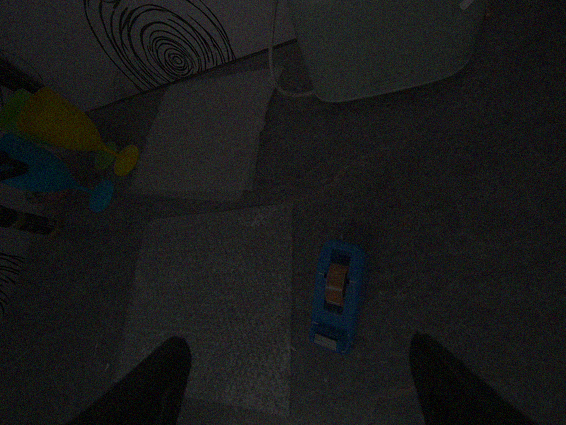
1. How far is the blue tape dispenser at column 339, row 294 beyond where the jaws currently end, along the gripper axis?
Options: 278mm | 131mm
131mm
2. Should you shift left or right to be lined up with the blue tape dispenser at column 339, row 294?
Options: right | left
right
